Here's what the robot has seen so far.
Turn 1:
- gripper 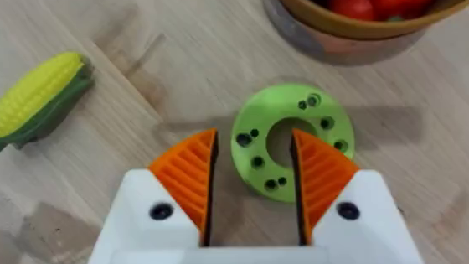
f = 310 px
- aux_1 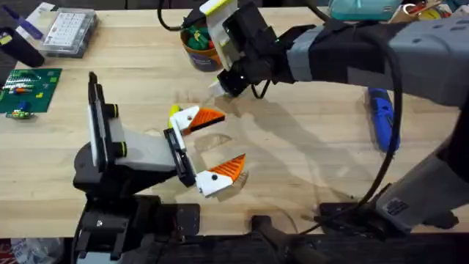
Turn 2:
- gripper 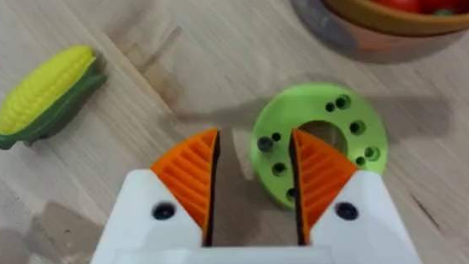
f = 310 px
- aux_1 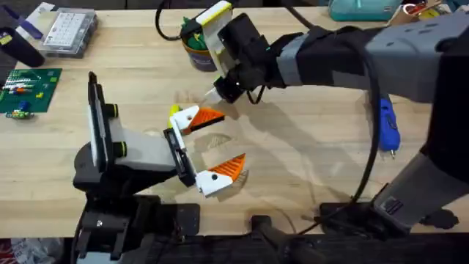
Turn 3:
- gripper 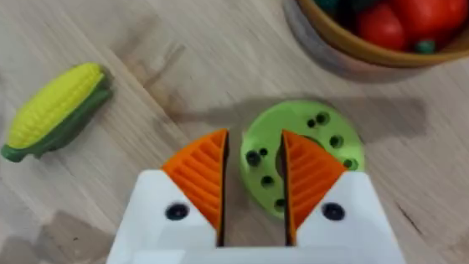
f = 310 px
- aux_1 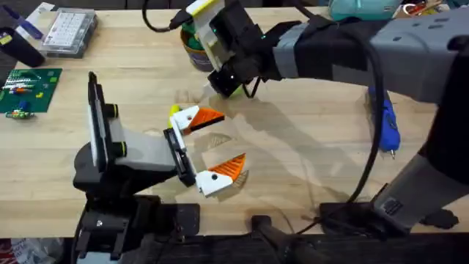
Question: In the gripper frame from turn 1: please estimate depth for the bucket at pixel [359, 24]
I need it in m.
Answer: Somewhere near 0.137 meters.

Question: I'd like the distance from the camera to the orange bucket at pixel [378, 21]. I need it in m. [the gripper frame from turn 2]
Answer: Somewhere near 0.128 meters.

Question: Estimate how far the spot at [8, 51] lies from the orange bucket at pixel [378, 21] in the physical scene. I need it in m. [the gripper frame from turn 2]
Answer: Around 0.263 meters, point to point.

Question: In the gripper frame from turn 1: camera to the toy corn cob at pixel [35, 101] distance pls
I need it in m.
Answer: 0.223 meters.

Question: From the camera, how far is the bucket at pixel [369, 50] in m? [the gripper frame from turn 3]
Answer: Depth: 0.137 meters.

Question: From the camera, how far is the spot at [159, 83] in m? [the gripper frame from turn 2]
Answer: The camera is 0.230 meters from the spot at [159, 83].

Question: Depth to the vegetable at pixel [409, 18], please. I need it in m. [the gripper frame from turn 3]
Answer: It's roughly 0.172 meters from the lens.

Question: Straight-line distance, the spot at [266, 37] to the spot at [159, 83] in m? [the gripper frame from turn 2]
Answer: I get 0.086 meters.

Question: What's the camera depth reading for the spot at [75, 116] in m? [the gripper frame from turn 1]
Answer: I'd estimate 0.251 meters.

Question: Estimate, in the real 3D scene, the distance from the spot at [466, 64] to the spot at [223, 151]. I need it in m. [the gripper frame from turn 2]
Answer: Around 0.179 meters.

